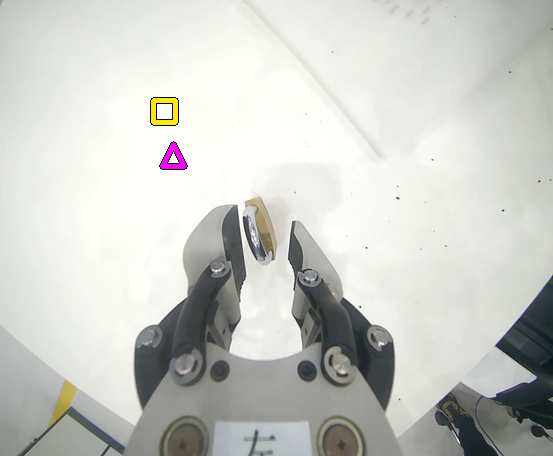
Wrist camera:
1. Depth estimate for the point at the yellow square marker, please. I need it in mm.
161
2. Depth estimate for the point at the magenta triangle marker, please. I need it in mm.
167
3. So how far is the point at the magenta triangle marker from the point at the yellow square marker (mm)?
35
